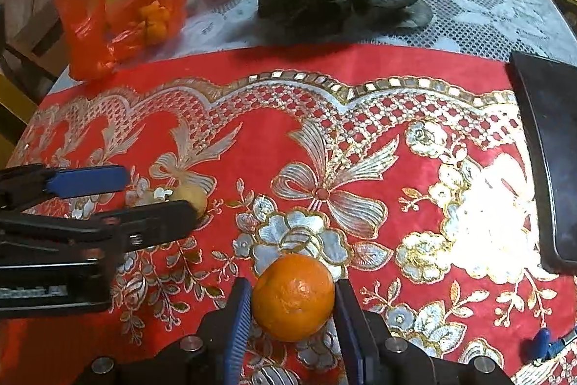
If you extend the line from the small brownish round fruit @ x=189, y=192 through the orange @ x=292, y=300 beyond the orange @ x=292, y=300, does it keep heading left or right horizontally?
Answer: Right
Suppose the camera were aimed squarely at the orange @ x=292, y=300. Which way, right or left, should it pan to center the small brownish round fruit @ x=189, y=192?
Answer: Left
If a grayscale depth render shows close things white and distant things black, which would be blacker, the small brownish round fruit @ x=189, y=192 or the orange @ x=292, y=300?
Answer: The small brownish round fruit
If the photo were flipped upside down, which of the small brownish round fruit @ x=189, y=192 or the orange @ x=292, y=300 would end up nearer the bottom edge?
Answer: The small brownish round fruit
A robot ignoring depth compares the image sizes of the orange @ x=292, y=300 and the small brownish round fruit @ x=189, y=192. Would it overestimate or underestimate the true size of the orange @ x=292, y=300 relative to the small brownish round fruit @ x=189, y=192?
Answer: Overestimate
